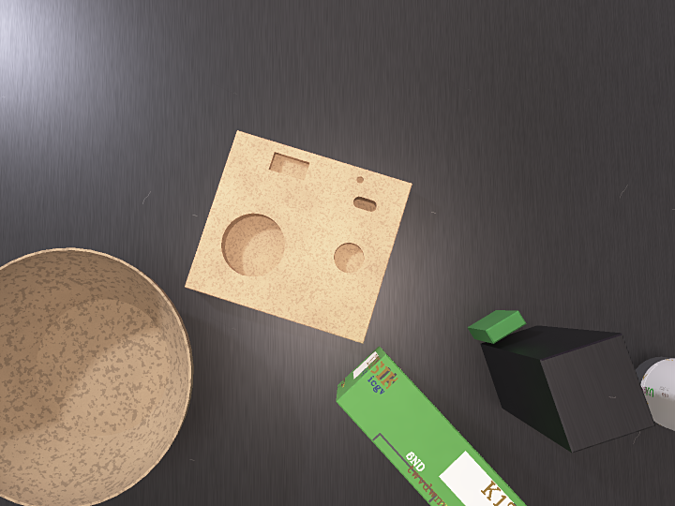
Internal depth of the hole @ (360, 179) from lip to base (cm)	0.3 centimetres
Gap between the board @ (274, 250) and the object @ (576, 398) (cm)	7.9 centimetres
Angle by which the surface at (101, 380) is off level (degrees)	0°
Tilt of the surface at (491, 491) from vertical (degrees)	90°
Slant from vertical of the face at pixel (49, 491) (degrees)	17°
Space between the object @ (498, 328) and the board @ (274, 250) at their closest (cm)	6.7 centimetres
